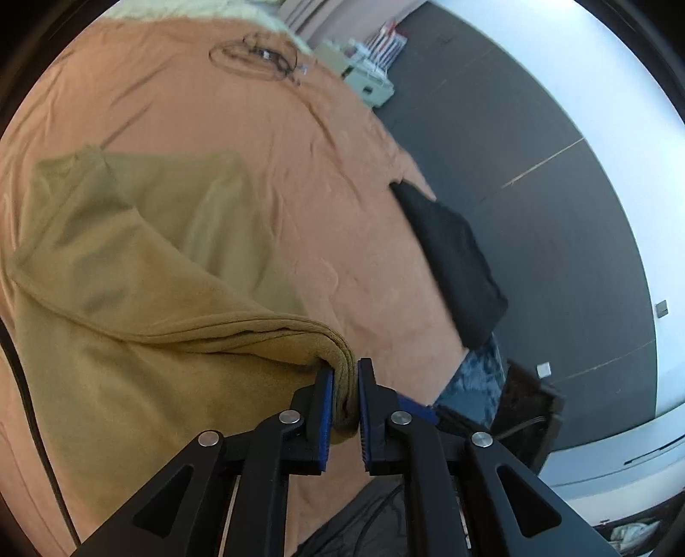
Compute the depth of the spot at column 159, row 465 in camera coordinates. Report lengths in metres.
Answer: about 0.117 m
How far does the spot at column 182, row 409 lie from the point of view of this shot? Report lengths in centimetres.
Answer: about 13.8 cm
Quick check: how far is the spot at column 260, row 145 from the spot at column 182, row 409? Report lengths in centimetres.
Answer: about 33.8 cm
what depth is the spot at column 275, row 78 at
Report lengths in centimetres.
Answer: about 42.7 cm
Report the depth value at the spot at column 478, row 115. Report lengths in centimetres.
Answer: about 100.4 cm
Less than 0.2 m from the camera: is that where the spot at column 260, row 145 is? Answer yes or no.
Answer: no
